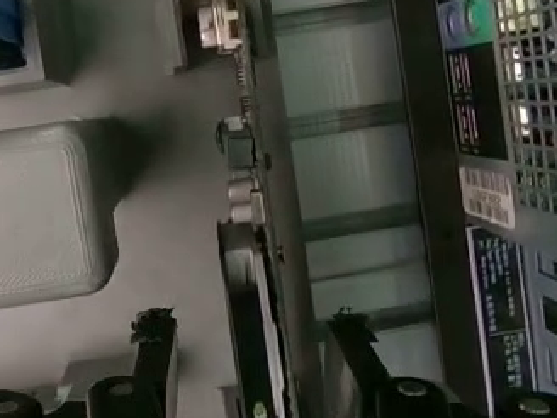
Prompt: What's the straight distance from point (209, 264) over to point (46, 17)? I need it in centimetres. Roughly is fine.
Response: 11 cm

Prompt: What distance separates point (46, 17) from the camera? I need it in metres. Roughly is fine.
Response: 0.20 m

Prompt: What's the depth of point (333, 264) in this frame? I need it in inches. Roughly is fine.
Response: 10 in

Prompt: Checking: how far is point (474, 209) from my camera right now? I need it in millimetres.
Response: 240 mm

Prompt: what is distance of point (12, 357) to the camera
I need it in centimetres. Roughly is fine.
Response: 25 cm

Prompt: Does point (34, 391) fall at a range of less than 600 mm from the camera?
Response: yes

